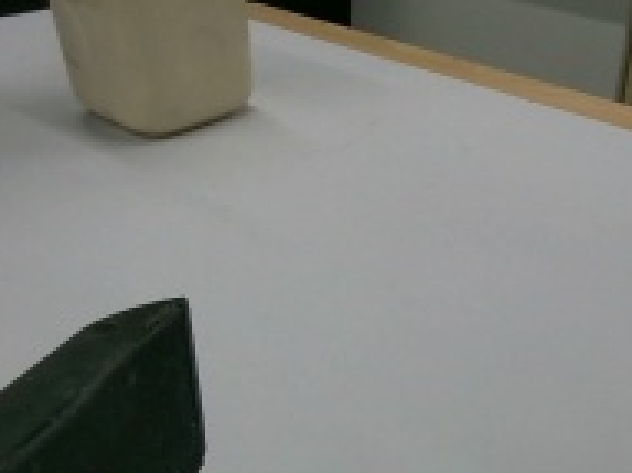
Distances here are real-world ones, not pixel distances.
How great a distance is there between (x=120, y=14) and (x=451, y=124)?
0.592 ft

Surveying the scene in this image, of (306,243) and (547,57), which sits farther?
(547,57)

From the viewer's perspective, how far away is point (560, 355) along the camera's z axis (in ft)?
0.776

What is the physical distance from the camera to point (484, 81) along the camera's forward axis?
54.9 centimetres

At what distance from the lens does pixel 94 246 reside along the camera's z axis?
320mm

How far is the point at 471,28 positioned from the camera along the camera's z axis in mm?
1635

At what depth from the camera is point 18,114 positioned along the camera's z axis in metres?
0.453

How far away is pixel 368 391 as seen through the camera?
230mm

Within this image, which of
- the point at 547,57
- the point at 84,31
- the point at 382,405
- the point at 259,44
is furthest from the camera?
the point at 547,57

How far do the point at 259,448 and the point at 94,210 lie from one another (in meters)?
0.172

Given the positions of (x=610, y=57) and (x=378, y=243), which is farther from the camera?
(x=610, y=57)

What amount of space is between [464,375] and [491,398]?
0.046 feet

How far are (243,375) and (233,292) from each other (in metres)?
0.049

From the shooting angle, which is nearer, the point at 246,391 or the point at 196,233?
the point at 246,391

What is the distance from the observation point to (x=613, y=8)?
1380 mm

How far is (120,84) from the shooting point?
15.61 inches

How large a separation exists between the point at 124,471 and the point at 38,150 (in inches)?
14.01

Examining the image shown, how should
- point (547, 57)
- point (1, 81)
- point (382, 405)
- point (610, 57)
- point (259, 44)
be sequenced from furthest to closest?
point (547, 57), point (610, 57), point (259, 44), point (1, 81), point (382, 405)

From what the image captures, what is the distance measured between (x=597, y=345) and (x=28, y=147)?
310 millimetres

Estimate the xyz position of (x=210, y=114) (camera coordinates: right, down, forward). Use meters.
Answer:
(-0.055, -0.067, 0.422)

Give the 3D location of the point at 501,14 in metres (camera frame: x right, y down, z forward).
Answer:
(0.410, -0.491, 1.568)

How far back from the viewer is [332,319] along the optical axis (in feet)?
0.870

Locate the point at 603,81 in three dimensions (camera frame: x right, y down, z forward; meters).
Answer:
(0.606, -0.332, 1.454)
